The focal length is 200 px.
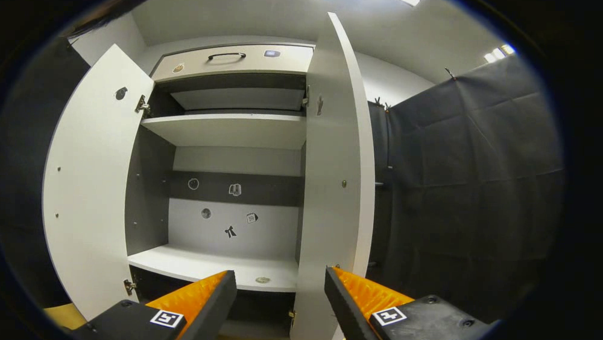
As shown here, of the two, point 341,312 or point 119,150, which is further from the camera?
point 119,150

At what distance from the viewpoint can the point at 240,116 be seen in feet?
1.468

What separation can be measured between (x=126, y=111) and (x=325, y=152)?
0.487m

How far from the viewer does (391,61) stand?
1.516 meters

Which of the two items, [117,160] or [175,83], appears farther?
[175,83]

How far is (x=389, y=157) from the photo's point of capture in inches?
43.64

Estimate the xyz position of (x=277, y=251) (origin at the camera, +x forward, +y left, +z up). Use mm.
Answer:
(650, 82, -340)

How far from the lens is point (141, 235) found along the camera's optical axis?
400mm

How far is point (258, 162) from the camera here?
2.333 ft

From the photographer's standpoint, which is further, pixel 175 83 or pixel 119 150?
pixel 175 83

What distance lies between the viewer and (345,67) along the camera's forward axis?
0.200m

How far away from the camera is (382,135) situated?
3.741 feet

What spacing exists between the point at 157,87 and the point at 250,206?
22.76 inches

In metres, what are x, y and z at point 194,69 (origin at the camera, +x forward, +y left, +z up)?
(0.422, 0.291, 0.338)

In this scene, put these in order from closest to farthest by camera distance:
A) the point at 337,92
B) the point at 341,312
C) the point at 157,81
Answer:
the point at 341,312 → the point at 337,92 → the point at 157,81

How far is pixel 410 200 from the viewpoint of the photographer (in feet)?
3.041

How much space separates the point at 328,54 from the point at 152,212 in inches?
27.11

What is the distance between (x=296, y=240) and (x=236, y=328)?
42.0cm

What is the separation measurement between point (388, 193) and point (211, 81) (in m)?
1.056

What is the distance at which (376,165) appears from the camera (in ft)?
3.514

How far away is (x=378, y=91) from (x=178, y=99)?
1.346 m

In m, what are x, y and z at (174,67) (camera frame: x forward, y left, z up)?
(0.415, 0.366, 0.368)

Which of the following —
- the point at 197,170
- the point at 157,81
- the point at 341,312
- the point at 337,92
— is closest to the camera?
the point at 341,312
